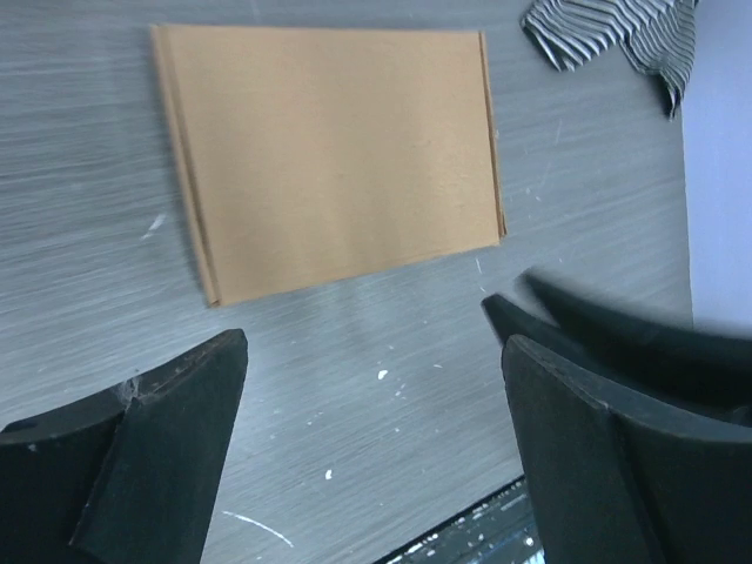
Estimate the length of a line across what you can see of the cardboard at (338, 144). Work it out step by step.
True span: about 17.8 cm
Edge pixels: (316, 29), (363, 272)
Span in the image = sqrt((363 - 316)^2 + (272 - 29)^2) = 248 px
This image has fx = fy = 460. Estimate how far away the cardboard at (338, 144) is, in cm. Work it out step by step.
Depth = focal length * true span / span in the image = 460 * 17.8 / 248 = 33.0 cm
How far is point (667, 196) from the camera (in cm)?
62.4
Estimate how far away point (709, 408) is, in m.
0.187
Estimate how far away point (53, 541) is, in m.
0.066
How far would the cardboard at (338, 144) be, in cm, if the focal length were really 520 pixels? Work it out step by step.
Depth = focal length * true span / span in the image = 520 * 17.8 / 248 = 37.3 cm
